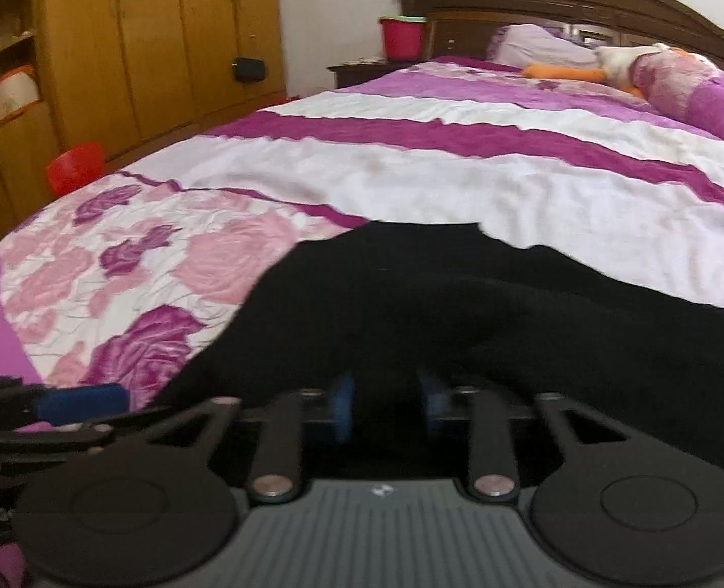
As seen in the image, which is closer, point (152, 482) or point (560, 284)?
point (152, 482)

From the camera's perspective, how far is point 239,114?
83.24 inches

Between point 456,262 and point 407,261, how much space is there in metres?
0.033

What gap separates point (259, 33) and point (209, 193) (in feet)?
7.473

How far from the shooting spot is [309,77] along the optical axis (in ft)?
7.484

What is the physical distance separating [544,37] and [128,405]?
76.88 inches

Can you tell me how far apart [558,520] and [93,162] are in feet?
6.246

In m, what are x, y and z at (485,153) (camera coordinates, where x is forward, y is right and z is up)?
(0.438, 0.154, 0.177)

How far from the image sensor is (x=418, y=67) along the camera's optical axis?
1.338 meters

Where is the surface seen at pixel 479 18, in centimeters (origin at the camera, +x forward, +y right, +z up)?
(148.2, 57.1, 139.5)

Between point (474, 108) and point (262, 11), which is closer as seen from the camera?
point (474, 108)

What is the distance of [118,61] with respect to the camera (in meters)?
1.310

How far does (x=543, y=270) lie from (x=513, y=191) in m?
0.132

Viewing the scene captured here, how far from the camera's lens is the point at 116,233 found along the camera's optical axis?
0.359 meters

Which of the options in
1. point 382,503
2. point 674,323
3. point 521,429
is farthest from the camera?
point 674,323

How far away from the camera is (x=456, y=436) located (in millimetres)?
89

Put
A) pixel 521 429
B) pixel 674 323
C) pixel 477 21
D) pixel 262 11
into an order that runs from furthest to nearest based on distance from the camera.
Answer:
pixel 262 11
pixel 477 21
pixel 674 323
pixel 521 429

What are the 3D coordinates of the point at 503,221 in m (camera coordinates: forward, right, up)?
(0.299, 0.118, 0.060)

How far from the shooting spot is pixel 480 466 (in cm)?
6.1

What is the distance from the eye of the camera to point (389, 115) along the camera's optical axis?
2.231ft

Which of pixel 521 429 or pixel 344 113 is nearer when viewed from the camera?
pixel 521 429

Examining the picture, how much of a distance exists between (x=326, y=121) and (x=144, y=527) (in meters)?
0.753

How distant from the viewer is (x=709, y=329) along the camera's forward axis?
0.169 m
